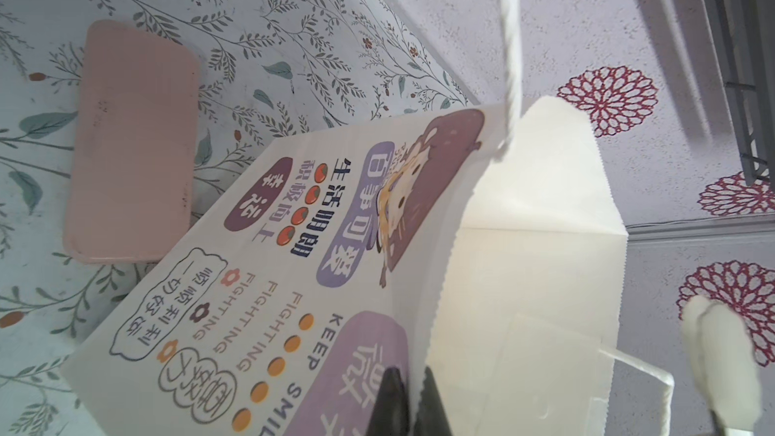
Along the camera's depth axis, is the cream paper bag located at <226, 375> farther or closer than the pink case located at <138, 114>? closer
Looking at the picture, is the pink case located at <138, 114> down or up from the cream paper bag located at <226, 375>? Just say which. up
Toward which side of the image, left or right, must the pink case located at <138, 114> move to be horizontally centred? right
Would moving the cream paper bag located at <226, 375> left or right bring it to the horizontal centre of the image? right
